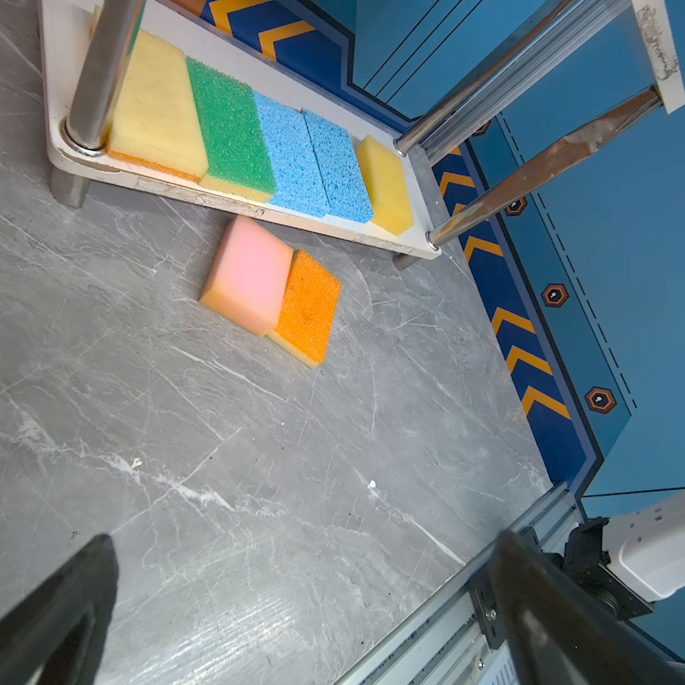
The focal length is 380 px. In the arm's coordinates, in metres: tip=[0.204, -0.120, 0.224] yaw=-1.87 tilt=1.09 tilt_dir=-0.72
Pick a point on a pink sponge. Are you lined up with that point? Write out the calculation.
Pink sponge: pixel (249, 274)
Spot straight below the gripper: (91, 554)
Error right in the picture ~ 0.080 m
Error up in the picture ~ 0.220 m
Picture right, in the arm's axes = (cos(yaw), sin(yaw)) = (cos(-1.87), sin(-1.87)) = (-0.295, -0.956)
Picture up, in the arm's axes = (-sin(yaw), cos(yaw)) = (0.956, -0.295)
Move = error right * picture right + error up * picture up = 0.080 * (-0.295, -0.956) + 0.220 * (0.956, -0.295) = (0.187, -0.141) m
Target = tip + move = (0.204, -0.120) + (0.187, -0.141) = (0.391, -0.261) m
Length of the move = sqrt(0.187**2 + (-0.141)**2) = 0.234 m
Lined up (within 0.02 m)? 0.234 >= 0.02, so no
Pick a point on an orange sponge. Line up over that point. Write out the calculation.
Orange sponge: pixel (314, 289)
Spot straight below the gripper: (91, 554)
Error right in the picture ~ 0.170 m
Error up in the picture ~ 0.247 m
Picture right, in the arm's axes = (cos(yaw), sin(yaw)) = (cos(-1.87), sin(-1.87)) = (-0.295, -0.956)
Picture up, in the arm's axes = (-sin(yaw), cos(yaw)) = (0.956, -0.295)
Move = error right * picture right + error up * picture up = 0.170 * (-0.295, -0.956) + 0.247 * (0.956, -0.295) = (0.186, -0.235) m
Target = tip + move = (0.204, -0.120) + (0.186, -0.235) = (0.390, -0.355) m
Length of the move = sqrt(0.186**2 + (-0.235)**2) = 0.300 m
Lined up to begin with (within 0.02 m)? 0.300 >= 0.02, so no
